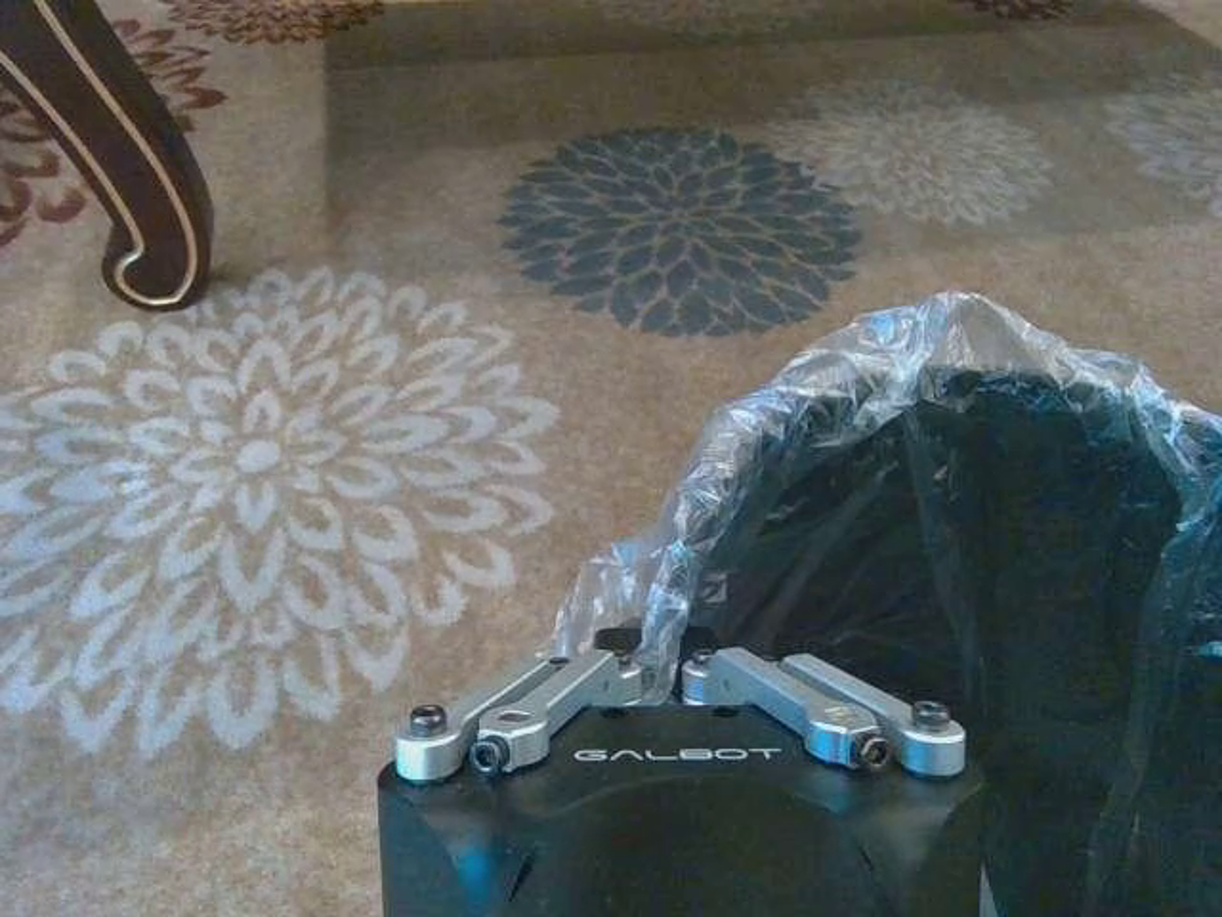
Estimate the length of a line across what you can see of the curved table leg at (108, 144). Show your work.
Physical size ≈ 7.7 cm
Endpoints: (74, 162), (169, 113)
Size in the image = √((169 - 74)² + (162 - 113)²) = 107 px
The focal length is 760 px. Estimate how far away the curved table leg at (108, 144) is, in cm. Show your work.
Distance = focal length × physical size / size in the image = 760 × 7.7 / 107 = 54.7 cm
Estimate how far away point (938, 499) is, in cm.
22.7
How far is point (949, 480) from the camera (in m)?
0.226
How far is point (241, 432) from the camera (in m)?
0.584
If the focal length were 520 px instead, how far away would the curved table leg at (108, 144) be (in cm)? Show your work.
Distance = focal length × physical size / size in the image = 520 × 7.7 / 107 = 37.4 cm
